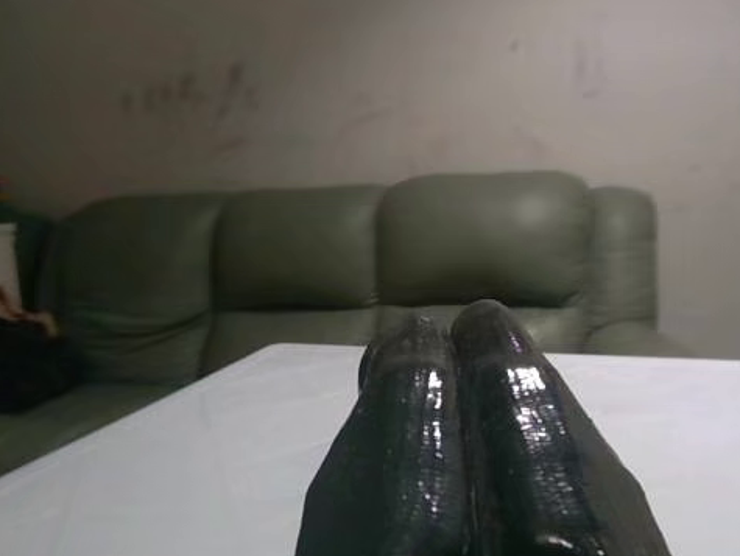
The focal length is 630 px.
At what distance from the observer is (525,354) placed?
0.078 metres

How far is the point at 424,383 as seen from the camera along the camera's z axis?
0.073 metres

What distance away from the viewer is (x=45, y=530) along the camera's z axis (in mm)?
427

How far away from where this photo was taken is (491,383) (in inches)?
2.90

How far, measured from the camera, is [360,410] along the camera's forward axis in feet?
0.245
